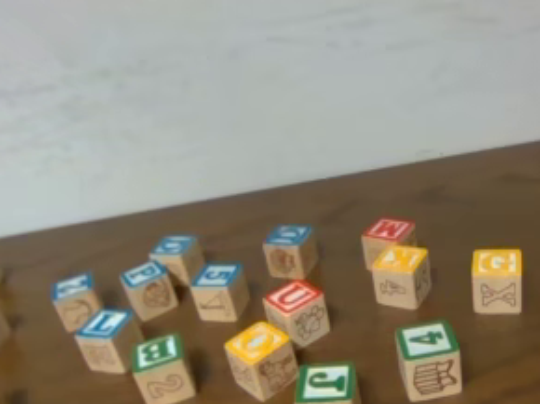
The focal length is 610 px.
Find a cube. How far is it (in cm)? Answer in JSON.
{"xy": [427, 341], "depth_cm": 33.1}
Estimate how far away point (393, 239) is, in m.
0.434
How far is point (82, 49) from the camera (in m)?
0.552
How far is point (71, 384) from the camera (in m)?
0.406
